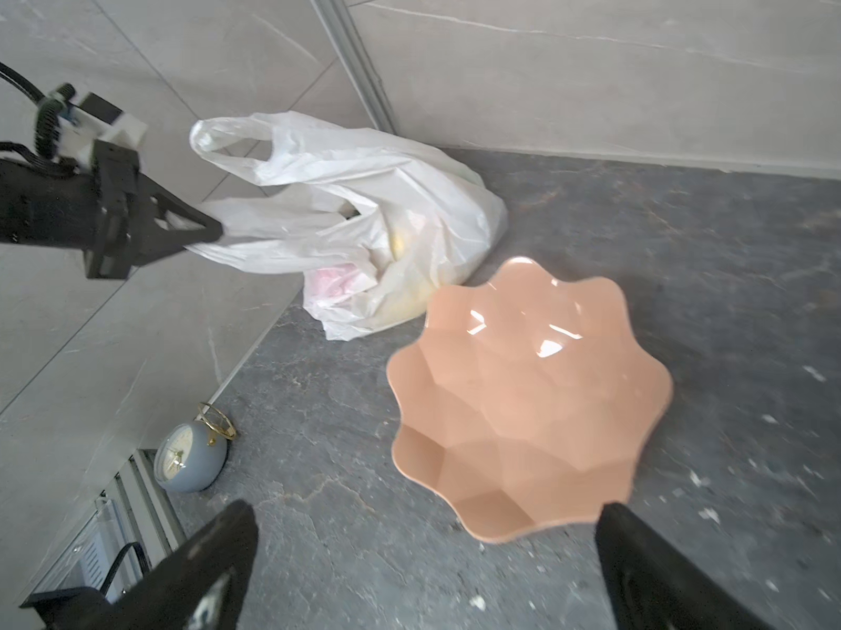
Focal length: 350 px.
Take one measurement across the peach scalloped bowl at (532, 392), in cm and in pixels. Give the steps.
Physical size: about 23.5 cm
Opposite edges: (401, 471), (634, 337)
Size in pixels = sqrt((634 - 401)^2 + (471 - 337)^2) = 269 px
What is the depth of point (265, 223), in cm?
39.5
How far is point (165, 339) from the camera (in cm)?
57.8
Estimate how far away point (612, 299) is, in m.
0.33
